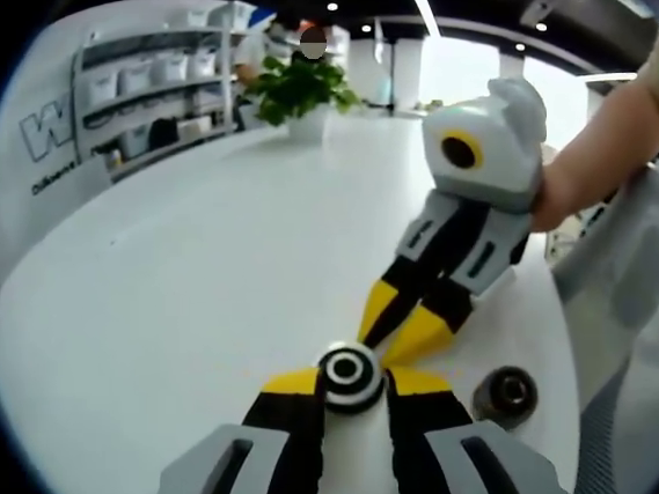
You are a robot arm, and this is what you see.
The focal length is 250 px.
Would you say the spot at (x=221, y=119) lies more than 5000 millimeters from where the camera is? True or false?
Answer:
False.
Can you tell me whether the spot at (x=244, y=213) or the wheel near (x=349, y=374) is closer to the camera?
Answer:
The wheel near (x=349, y=374).
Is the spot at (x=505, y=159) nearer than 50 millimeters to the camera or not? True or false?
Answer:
False.
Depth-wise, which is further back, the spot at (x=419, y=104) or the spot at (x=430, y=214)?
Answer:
The spot at (x=419, y=104).
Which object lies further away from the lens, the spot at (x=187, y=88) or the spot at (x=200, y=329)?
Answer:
The spot at (x=187, y=88).
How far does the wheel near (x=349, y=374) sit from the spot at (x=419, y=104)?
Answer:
Around 4818 millimeters.
